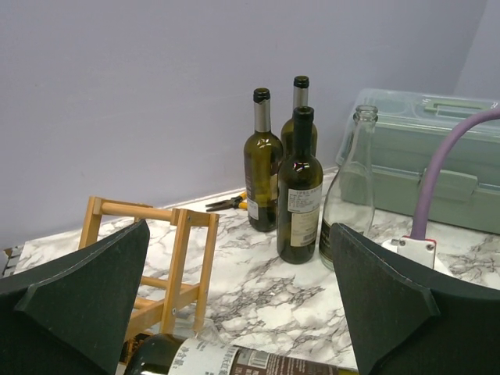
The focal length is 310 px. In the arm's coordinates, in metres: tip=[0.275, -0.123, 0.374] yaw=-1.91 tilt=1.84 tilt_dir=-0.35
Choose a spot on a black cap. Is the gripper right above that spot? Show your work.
Black cap: at (261, 94)
Spot straight below the gripper: (250, 367)
Gap right in the picture ≈ 0.019 m
Gap up in the picture ≈ 0.392 m
Picture right, in the arm's axes = (cos(yaw), sin(yaw)) = (cos(-1.91), sin(-1.91)) = (-0.333, -0.943)
Picture up, in the arm's axes = (-sin(yaw), cos(yaw)) = (0.943, -0.333)
Move = gap right * picture right + gap up * picture up = 0.019 * (-0.333, -0.943) + 0.392 * (0.943, -0.333) = (0.363, -0.148) m
New position = tip + move = (0.275, -0.123) + (0.363, -0.148) = (0.638, -0.271) m
Distance to move = sqrt(0.363^2 + (-0.148)^2) = 0.392 m
Lined up (within 0.02 m)? 0.392 >= 0.02, so no
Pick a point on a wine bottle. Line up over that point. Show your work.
Wine bottle: at (262, 151)
Spot straight below the gripper: (250, 367)
Gap right in the picture ≈ 0.020 m
Gap up in the picture ≈ 0.380 m
Picture right, in the arm's axes = (cos(yaw), sin(yaw)) = (cos(-1.91), sin(-1.91)) = (-0.333, -0.943)
Picture up, in the arm's axes = (-sin(yaw), cos(yaw)) = (0.943, -0.333)
Move = gap right * picture right + gap up * picture up = 0.020 * (-0.333, -0.943) + 0.380 * (0.943, -0.333) = (0.352, -0.145) m
New position = tip + move = (0.275, -0.123) + (0.352, -0.145) = (0.627, -0.268) m
Distance to move = sqrt(0.352^2 + (-0.145)^2) = 0.381 m
Already lined up (within 0.02 m)? 0.381 >= 0.02, so no
